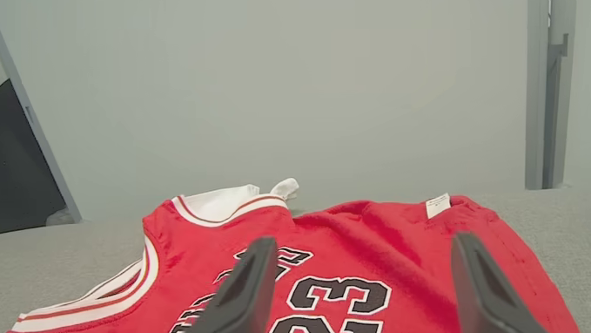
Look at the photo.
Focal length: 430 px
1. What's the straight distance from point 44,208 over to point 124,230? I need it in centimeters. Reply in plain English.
The 3D distance between point 44,208 and point 124,230 comes to 145.9 centimeters.
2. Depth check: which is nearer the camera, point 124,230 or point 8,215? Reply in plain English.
Between point 124,230 and point 8,215, the one that comes first in depth is point 124,230.
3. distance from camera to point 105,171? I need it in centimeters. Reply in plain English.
From the viewpoint of this photo, point 105,171 is 97.1 centimeters away.
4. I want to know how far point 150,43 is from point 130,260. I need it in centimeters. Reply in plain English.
From point 150,43 to point 130,260 it is 49.2 centimeters.
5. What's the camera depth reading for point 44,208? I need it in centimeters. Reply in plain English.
The z-distance from the camera to point 44,208 is 180.9 centimeters.
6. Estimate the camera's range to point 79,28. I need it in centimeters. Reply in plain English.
The camera is separated from point 79,28 by 86.5 centimeters.
